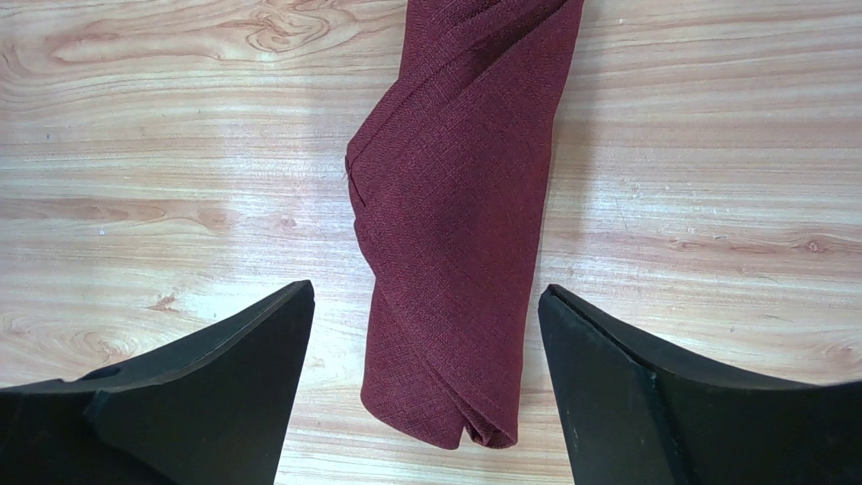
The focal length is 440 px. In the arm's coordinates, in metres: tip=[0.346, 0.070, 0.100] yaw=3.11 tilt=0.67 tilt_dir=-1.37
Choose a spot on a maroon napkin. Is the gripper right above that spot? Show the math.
Maroon napkin: pixel (450, 143)
Going straight down, the gripper lands at: (444, 255)
Gap right in the image ≈ 0.003 m
Gap up in the image ≈ 0.048 m
Image right, in the arm's axes = (cos(yaw), sin(yaw)) = (cos(3.11), sin(3.11)) = (-1.000, 0.032)
Image up, in the arm's axes = (-sin(yaw), cos(yaw)) = (-0.032, -1.000)
Move = gap right × image right + gap up × image up = 0.003 × (-1.000, 0.032) + 0.048 × (-0.032, -1.000) = (-0.005, -0.048) m
New position = tip + move = (0.346, 0.070) + (-0.005, -0.048) = (0.341, 0.022) m
Length of the move = √((-0.005)² + (-0.048)²) = 0.048 m
Lined up (within 0.02 m)? 0.048 ≥ 0.02, so no
